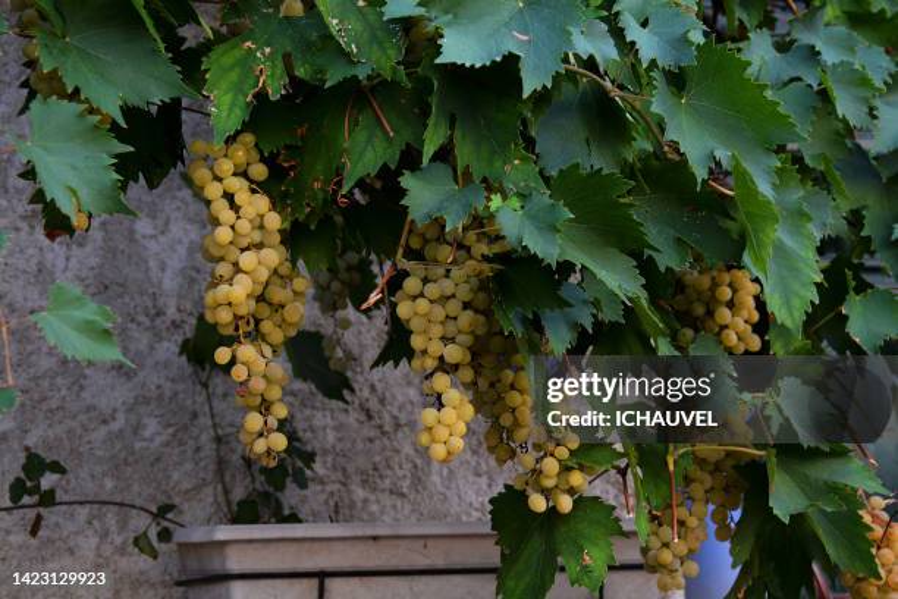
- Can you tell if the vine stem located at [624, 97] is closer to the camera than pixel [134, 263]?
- Yes
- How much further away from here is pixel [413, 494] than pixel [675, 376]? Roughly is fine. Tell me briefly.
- Depth-wise, pixel [413, 494] exceeds pixel [675, 376] by 0.5 m.
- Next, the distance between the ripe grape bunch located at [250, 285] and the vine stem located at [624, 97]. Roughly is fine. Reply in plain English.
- Straight-line distance, the ripe grape bunch located at [250, 285] to the vine stem located at [624, 97]: 0.3 m.
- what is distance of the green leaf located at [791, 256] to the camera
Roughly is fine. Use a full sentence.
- The green leaf located at [791, 256] appears at a camera distance of 1.7 m.
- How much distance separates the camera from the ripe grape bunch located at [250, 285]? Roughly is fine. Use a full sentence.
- Along the camera's viewing axis, the ripe grape bunch located at [250, 285] is 1.5 m out.
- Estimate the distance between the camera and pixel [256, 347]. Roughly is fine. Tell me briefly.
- The z-distance from the camera to pixel [256, 347] is 1.6 m.
